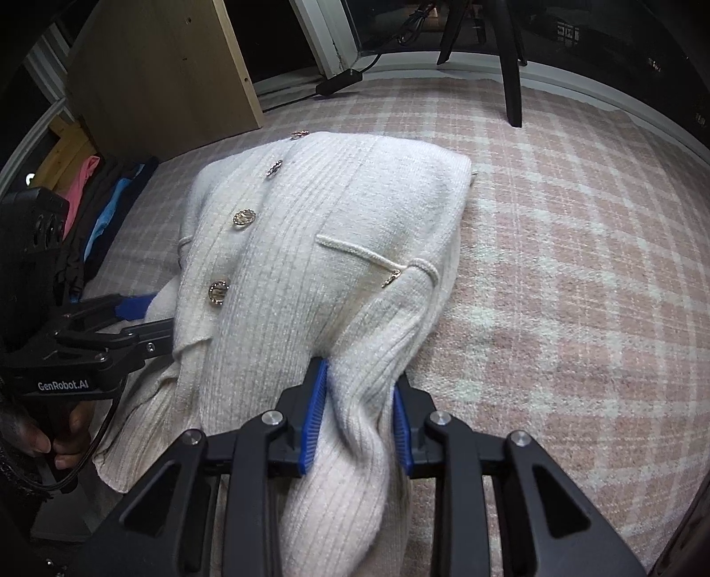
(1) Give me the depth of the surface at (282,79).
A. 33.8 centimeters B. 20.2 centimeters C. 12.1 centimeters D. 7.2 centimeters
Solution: A
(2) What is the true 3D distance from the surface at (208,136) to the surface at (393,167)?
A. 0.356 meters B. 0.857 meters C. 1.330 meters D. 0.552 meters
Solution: A
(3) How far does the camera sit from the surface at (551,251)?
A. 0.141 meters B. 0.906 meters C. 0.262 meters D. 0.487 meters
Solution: A
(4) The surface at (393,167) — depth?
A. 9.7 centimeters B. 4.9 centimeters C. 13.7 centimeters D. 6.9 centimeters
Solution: C
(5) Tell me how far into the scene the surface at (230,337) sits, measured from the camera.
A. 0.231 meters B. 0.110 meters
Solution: B
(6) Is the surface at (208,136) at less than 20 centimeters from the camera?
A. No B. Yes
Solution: A
